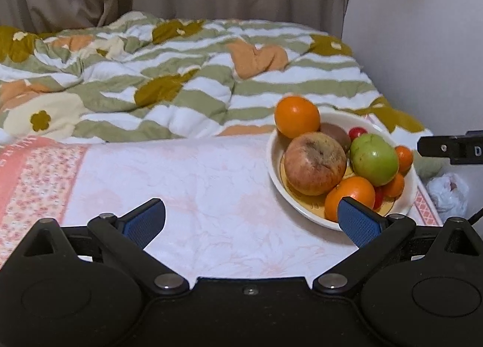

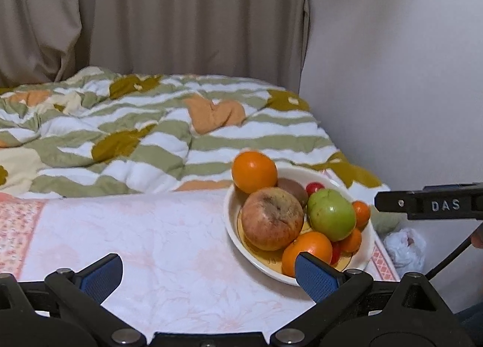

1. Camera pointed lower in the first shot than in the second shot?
Yes
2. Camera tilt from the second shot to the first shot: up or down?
Down
